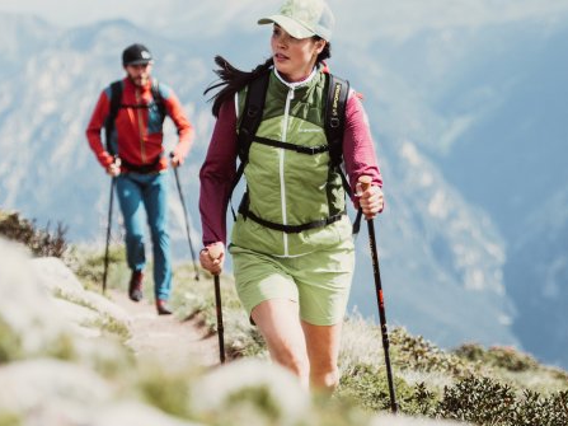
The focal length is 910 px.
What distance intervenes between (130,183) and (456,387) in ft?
16.6

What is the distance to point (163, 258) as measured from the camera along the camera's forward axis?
11.3 m

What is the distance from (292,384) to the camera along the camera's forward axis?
2.08 m

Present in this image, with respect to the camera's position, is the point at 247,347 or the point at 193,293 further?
the point at 193,293

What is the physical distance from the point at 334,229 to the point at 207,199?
0.76m

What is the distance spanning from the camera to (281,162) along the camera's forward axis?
5.02m

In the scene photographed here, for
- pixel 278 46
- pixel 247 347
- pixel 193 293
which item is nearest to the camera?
pixel 278 46

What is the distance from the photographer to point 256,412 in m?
1.94

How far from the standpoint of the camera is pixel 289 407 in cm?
196

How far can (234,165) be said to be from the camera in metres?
5.19

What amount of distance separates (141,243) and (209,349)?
1.73m

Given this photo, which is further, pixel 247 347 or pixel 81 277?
pixel 81 277

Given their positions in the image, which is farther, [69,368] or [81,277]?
[81,277]

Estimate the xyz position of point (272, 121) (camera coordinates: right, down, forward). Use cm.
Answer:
(-6, -51, 507)

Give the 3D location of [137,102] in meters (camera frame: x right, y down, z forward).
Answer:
(-1.68, -1.27, 10.50)

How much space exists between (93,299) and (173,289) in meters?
3.25

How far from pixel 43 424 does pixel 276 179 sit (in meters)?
3.43

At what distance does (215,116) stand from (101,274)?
34.3 ft

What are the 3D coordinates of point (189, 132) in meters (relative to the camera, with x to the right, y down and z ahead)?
(-1.15, -0.98, 11.19)

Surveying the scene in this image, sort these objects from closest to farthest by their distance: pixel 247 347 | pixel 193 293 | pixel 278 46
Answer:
pixel 278 46
pixel 247 347
pixel 193 293

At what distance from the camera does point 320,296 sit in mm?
5238

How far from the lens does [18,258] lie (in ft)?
7.19

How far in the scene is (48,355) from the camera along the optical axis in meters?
2.02
